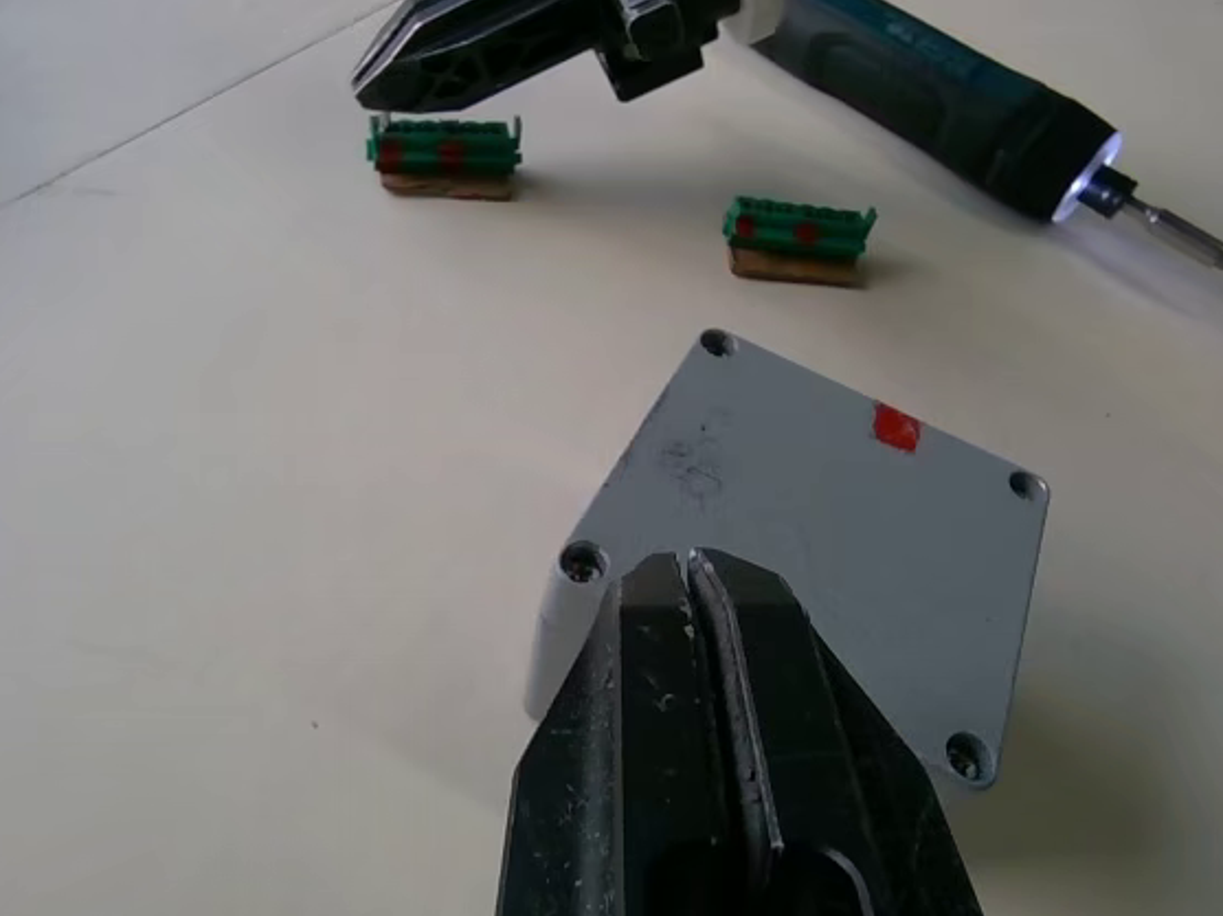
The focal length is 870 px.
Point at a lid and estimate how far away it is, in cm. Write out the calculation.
Location: (822, 519)
Edge pixels: (583, 516), (1028, 600)
Size in the image = √((1028 - 583)² + (600 - 516)²) = 453 px
True size ≈ 8.2 cm
Distance = focal length · true size / size in the image = 870 · 8.2 / 453 = 15.7 cm
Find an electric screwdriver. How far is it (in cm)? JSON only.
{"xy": [929, 91], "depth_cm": 32.0}
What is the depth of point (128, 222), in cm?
25.2
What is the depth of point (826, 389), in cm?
18.0
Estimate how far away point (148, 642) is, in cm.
18.3
